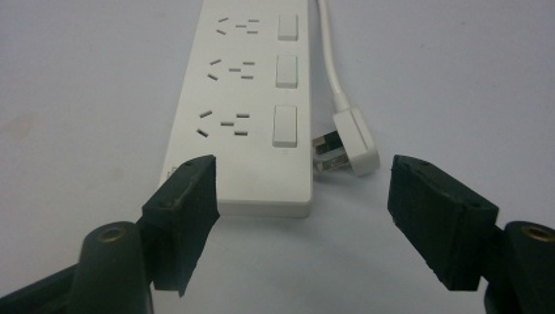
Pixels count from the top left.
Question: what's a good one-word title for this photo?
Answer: electricity

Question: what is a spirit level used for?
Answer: it's used to check whether a surface is perfectly horizontal or vertical.

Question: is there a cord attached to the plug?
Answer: yes, a white cord runs from it.

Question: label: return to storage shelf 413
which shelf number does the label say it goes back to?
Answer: it goes back to shelf 413.

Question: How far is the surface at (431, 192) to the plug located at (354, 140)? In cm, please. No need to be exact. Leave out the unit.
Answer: 9

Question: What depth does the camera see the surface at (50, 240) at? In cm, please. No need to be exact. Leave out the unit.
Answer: 17

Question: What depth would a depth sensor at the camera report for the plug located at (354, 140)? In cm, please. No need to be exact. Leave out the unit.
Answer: 16

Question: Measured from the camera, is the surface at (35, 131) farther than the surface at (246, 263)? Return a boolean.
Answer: True

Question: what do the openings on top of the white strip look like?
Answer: thin slanted and straight slots

